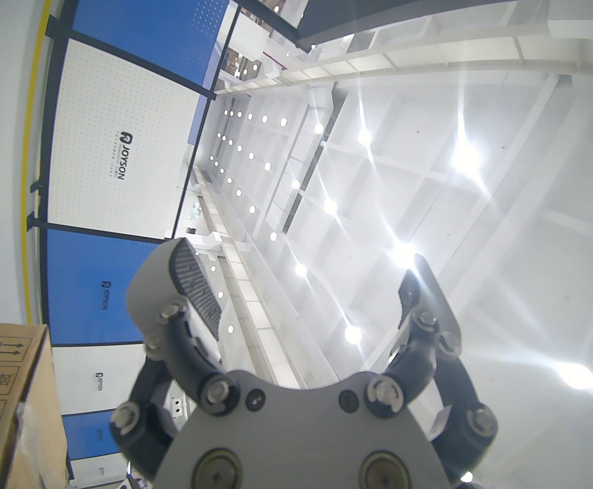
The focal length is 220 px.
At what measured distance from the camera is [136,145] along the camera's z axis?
177.4 cm

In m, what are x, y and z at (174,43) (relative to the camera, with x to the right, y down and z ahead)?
(-0.970, -1.517, 1.560)

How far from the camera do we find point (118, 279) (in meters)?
2.190

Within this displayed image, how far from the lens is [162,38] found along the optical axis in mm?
1511

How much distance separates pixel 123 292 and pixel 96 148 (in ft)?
4.690

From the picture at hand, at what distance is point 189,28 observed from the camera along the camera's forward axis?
155.3 cm

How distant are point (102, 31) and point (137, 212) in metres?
1.355

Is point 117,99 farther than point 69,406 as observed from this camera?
No

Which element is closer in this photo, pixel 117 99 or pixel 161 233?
pixel 117 99

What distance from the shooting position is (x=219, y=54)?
173.9 cm

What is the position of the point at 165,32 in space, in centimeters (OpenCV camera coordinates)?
(-101.3, -155.9, 149.9)

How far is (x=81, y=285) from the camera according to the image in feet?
6.728

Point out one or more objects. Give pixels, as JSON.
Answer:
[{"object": "box", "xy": [23, 394]}]

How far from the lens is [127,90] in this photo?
1.576m

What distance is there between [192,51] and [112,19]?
53.9 centimetres

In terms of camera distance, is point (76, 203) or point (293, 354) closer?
point (76, 203)

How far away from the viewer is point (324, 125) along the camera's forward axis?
8670mm

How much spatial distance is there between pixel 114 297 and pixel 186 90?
2154 mm
